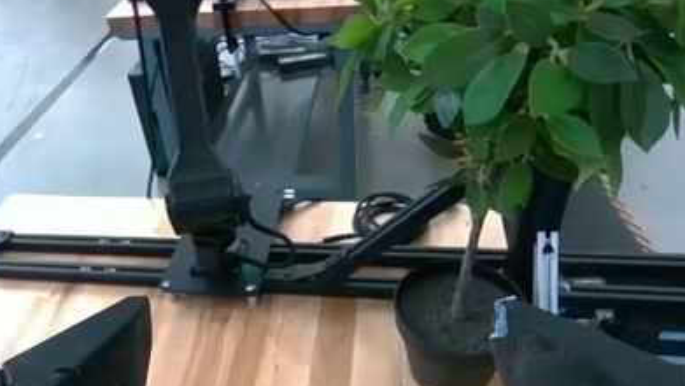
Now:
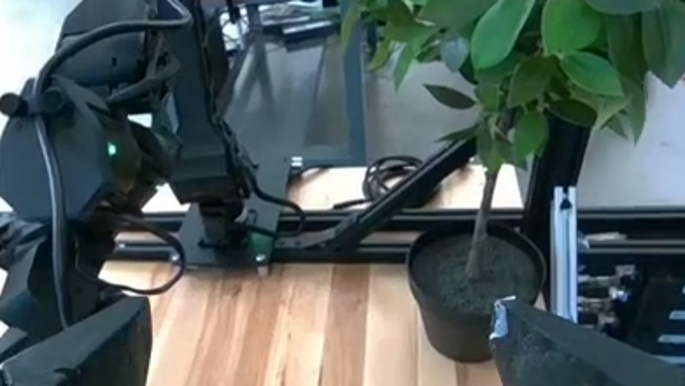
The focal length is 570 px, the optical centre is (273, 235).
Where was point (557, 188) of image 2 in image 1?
[540, 233]
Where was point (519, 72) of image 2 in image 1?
[507, 129]
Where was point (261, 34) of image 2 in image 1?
[257, 62]
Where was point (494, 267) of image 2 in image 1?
[479, 308]
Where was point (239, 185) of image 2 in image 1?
[232, 216]
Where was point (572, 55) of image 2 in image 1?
[556, 116]
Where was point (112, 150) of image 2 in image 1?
moved
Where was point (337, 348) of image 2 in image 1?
[323, 380]
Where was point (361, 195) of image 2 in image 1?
[351, 230]
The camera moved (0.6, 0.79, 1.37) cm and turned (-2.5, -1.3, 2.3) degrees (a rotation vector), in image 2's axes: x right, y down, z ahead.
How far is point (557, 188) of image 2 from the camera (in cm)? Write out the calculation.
Match in image 1: (540, 233)
Lens distortion: small
With the camera's turn undone = (540, 233) rotated by (2.5, 1.3, -2.3) degrees = (556, 197)
Disparity in y = 197 - 188 = 9 px, too small to triangulate
Depth ≈ 55.4 cm
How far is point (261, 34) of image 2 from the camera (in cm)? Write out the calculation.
Match in image 1: (257, 62)
Lens distortion: small
With the camera's turn undone = (257, 62) rotated by (2.5, 1.3, -2.3) degrees = (262, 35)
Disparity in x = 262 - 261 = 1 px, too small to triangulate
Depth ≈ 273.4 cm
